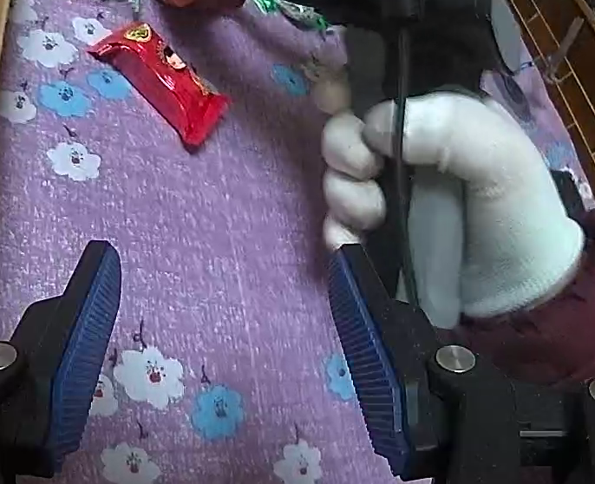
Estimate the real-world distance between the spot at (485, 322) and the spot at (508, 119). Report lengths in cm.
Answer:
Roughly 8.2 cm in a straight line.
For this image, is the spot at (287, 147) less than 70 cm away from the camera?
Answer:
yes
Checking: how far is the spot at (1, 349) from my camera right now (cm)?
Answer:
Close to 7.7 cm.
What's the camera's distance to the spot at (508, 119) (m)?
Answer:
0.195 m or so.
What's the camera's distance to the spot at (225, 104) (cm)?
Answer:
About 24.9 cm.
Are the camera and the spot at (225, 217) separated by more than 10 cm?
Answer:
yes
